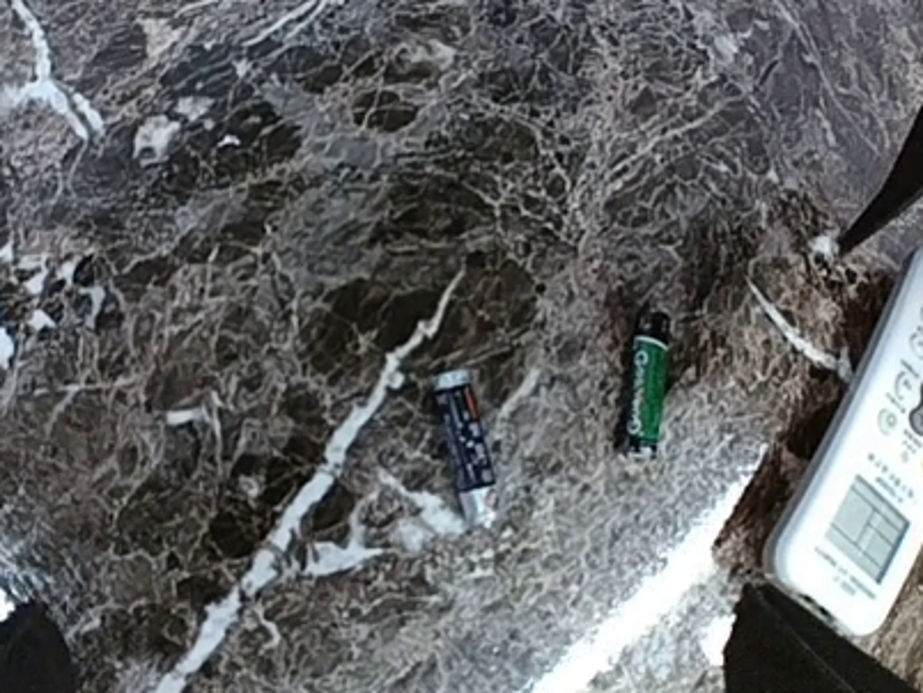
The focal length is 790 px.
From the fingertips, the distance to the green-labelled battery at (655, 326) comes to 5.9 inches.
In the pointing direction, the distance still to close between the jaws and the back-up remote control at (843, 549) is 2.9 inches.
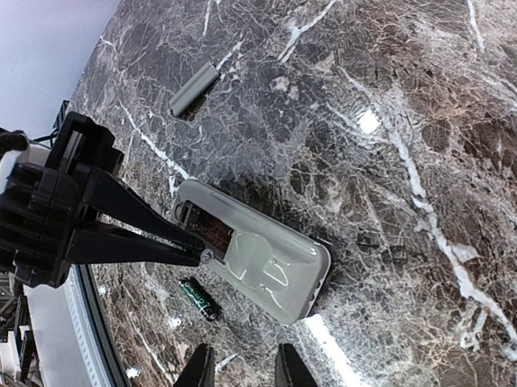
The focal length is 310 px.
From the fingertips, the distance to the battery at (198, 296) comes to 5.3 inches.
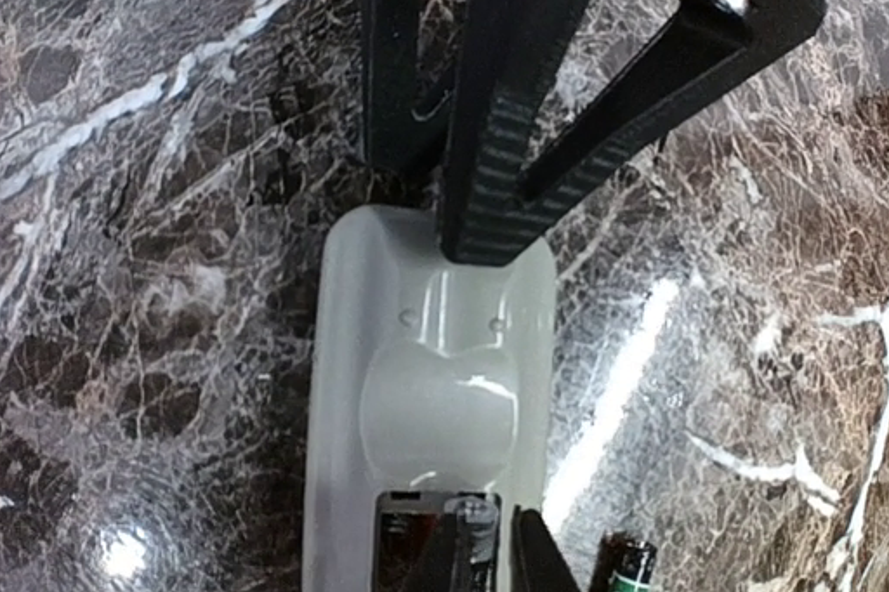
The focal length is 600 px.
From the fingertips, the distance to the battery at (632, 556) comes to 2.1 inches.
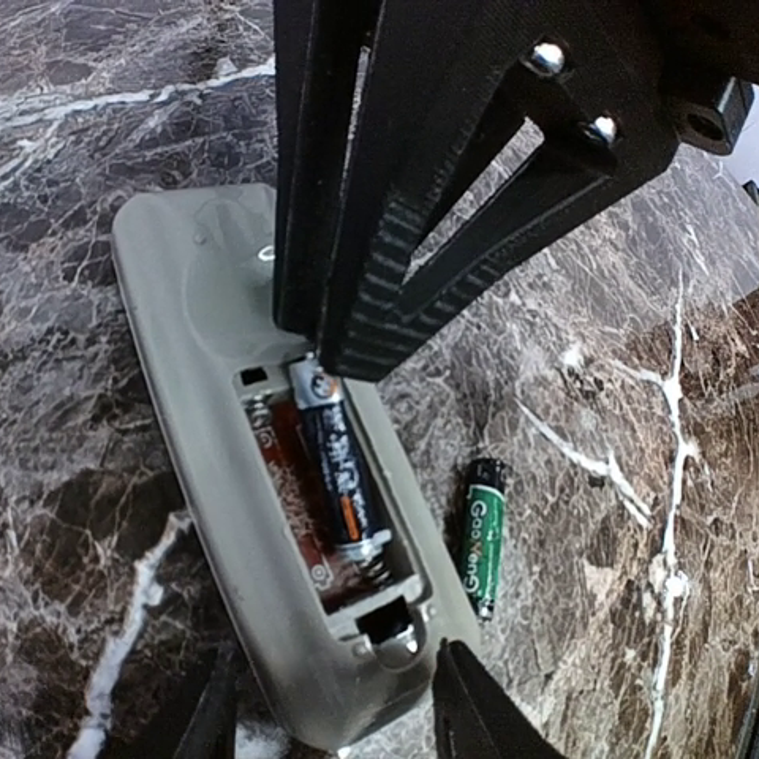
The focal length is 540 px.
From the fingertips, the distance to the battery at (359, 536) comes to 1.0 inches.
